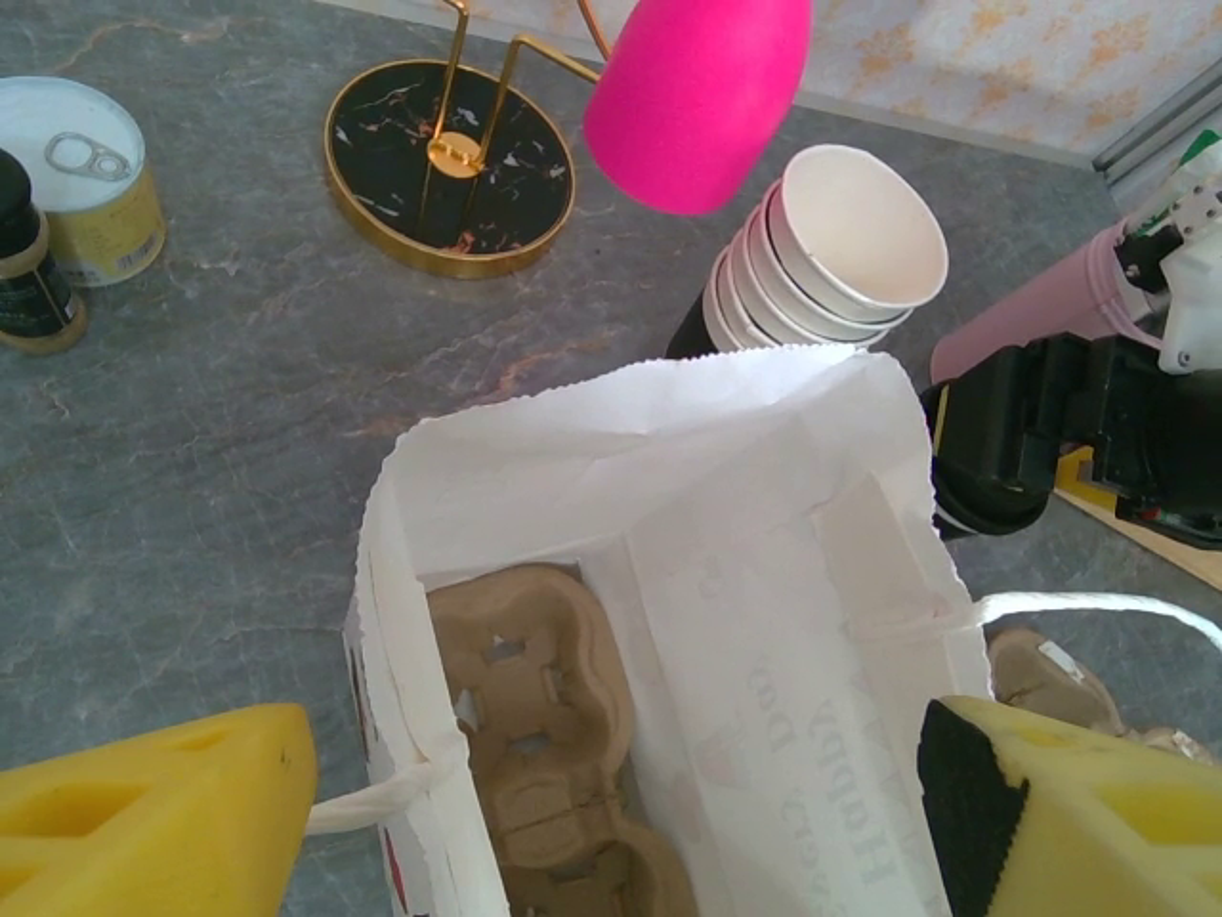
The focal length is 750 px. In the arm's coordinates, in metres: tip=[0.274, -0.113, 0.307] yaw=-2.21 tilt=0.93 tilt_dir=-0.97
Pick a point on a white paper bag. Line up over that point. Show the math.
White paper bag: pixel (739, 497)
Going straight down, the gripper lands at: (373, 772)
Error right in the picture ≈ 0.083 m
Error up in the picture ≈ 0.076 m
Picture right, in the arm's axes = (cos(yaw), sin(yaw)) = (cos(-2.21), sin(-2.21)) = (-0.597, -0.803)
Picture up, in the arm's axes = (-sin(yaw), cos(yaw)) = (0.803, -0.597)
Move = error right · picture right + error up · picture up = 0.083 · (-0.597, -0.803) + 0.076 · (0.803, -0.597) = (0.011, -0.112) m
New position = tip + move = (0.274, -0.113) + (0.011, -0.112) = (0.285, -0.225) m
Distance to move = √(0.011² + (-0.112)²) = 0.113 m
Lined up before the move (within 0.02 m)? 0.113 ≥ 0.02, so no
